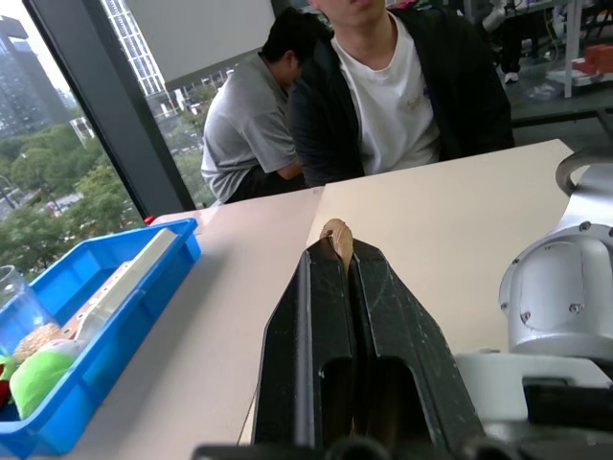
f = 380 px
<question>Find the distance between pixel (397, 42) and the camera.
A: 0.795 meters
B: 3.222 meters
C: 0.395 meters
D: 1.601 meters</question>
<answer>A</answer>
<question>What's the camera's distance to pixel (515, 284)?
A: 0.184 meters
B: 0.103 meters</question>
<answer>A</answer>
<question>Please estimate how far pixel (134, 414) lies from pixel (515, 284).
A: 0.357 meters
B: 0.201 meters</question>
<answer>A</answer>
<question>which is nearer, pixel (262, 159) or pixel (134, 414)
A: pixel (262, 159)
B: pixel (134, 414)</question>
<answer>B</answer>
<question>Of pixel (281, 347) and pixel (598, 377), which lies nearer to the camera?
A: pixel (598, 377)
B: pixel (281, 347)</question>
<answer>B</answer>
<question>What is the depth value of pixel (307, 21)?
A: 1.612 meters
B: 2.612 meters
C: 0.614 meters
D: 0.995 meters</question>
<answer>D</answer>
